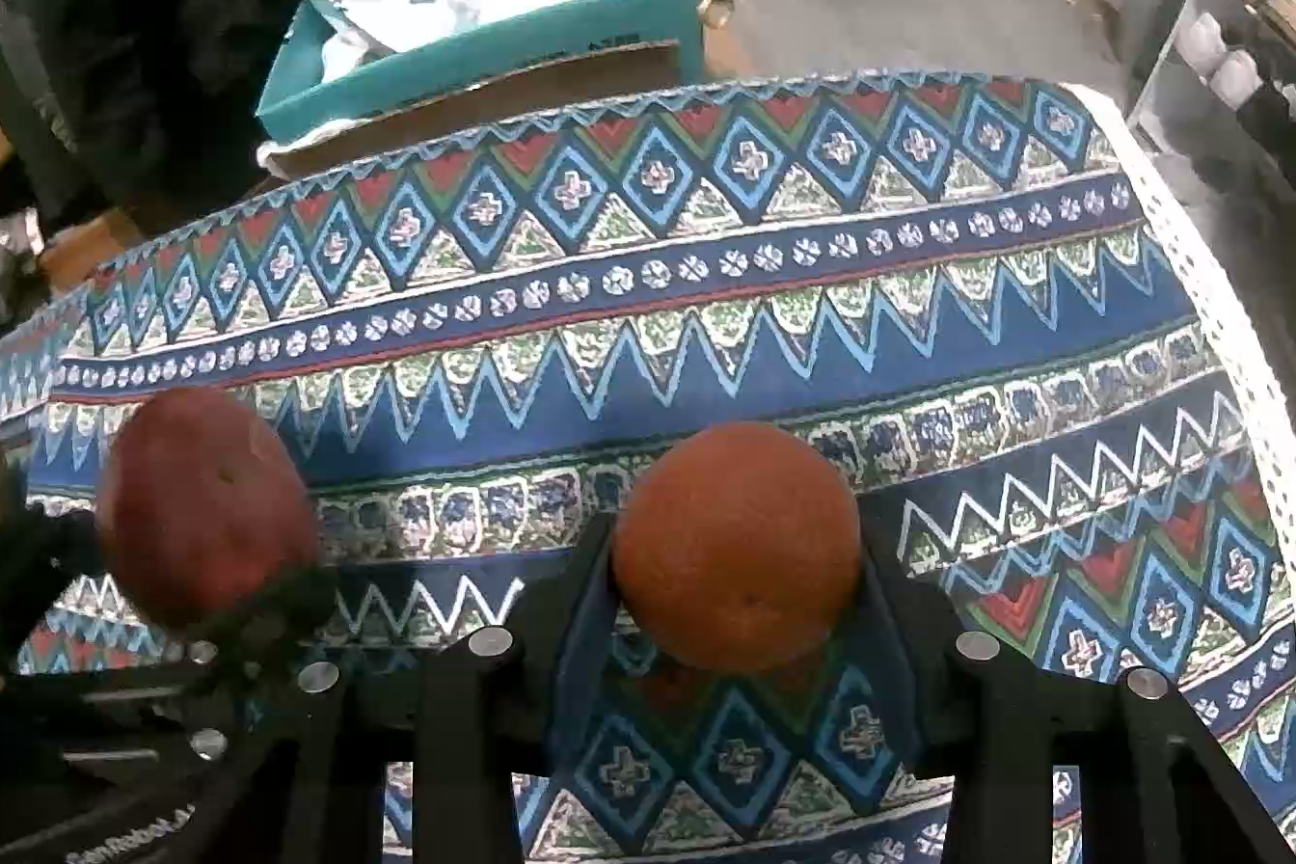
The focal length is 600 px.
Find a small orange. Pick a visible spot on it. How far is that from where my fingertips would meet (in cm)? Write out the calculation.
Where the fingertips would meet: pixel (737, 547), depth ≈ 12.9 cm
Small orange: pixel (739, 535), depth ≈ 9.2 cm
Ahead = object depth − fingertip depth = 9.2 − 12.9 = -3.7 cm
Right of the fingertips ≈ 0.0 cm
Down from the fingertips ≈ -1.2 cm
Distance = √(ahead² + right² + down²) = √((-3.7)² + 0.0² + (-1.2)²) = 3.9 cm
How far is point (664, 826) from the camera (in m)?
0.137
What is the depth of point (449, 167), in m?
0.219
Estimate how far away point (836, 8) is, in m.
0.986
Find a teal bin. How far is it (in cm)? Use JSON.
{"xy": [659, 9], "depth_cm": 35.9}
